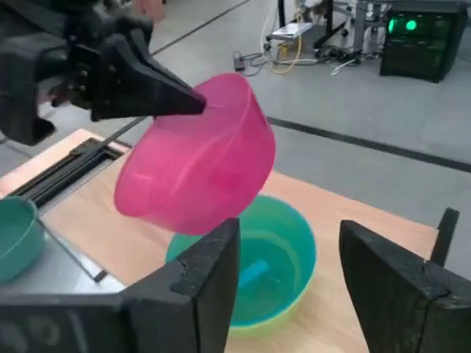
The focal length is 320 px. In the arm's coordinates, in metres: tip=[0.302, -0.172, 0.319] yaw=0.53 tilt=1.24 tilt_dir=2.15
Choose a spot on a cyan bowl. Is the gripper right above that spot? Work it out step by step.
Cyan bowl: at (273, 257)
Where the gripper would land: below the image
Gap right in the image ≈ -0.020 m
Gap up in the image ≈ 0.102 m
Image right, in the arm's axes = (cos(yaw), sin(yaw)) = (cos(0.53), sin(0.53)) = (0.863, 0.506)
Image up, in the arm's axes = (-sin(yaw), cos(yaw)) = (-0.506, 0.863)
Move = gap right * image right + gap up * image up = -0.020 * (0.863, 0.506) + 0.102 * (-0.506, 0.863) = (-0.069, 0.078) m
Goal = tip + move = (0.302, -0.172) + (-0.069, 0.078) = (0.233, -0.094) m
Length of the move = sqrt((-0.069)^2 + 0.078^2) = 0.104 m
Lined up (within 0.02 m)? 0.104 >= 0.02, so no
